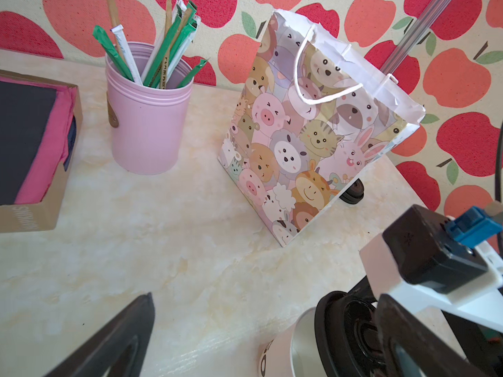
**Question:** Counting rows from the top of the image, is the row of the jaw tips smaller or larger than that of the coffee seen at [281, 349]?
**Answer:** smaller

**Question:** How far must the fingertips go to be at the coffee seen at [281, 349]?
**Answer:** about 18.4cm

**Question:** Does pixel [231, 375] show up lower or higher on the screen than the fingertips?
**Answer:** lower

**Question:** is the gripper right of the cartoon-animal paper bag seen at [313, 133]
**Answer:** no

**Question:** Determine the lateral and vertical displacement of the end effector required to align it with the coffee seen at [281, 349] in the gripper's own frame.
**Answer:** 2.0cm right, 16.7cm down

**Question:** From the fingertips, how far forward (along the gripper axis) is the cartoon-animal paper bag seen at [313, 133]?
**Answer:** about 23.0cm

